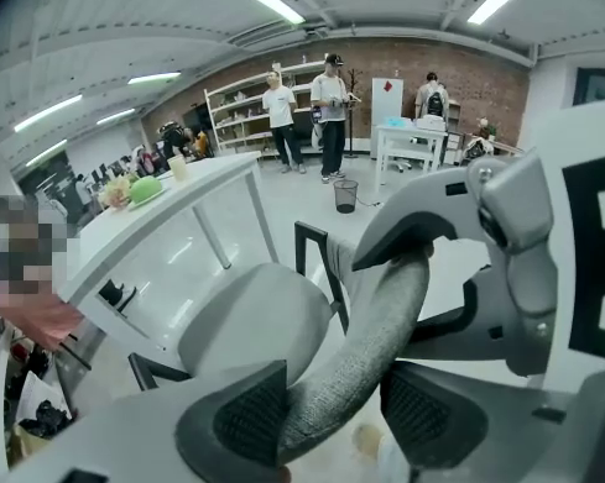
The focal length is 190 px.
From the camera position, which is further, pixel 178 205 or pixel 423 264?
pixel 178 205

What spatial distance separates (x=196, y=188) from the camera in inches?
21.31

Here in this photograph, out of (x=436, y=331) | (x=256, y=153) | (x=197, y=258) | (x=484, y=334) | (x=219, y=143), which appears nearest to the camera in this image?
(x=484, y=334)

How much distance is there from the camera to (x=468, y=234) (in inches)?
2.97

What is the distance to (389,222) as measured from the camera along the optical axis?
0.120 m

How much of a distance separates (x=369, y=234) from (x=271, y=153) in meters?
4.535

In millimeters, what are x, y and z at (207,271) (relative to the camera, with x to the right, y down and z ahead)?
(-768, 221, 1429)

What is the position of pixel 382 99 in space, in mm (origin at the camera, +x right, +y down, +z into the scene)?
(1307, -2573, 2755)

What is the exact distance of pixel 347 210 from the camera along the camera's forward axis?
1.834 metres

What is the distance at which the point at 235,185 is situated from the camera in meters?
3.135

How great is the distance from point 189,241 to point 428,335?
2.191 m

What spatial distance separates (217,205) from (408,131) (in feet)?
7.968

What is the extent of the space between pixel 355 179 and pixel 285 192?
1011 mm

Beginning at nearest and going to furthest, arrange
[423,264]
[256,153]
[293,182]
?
[423,264]
[256,153]
[293,182]

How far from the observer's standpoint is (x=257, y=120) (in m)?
3.964

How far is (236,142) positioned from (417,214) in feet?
17.571

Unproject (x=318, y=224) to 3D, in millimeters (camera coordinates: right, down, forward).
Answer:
(147, -163, 1737)

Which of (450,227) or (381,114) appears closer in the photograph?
(450,227)

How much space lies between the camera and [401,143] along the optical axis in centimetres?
177.4

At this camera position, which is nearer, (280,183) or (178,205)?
(178,205)

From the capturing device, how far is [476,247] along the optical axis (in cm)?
117.7

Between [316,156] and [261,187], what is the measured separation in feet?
11.730

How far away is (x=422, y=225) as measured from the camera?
102 millimetres
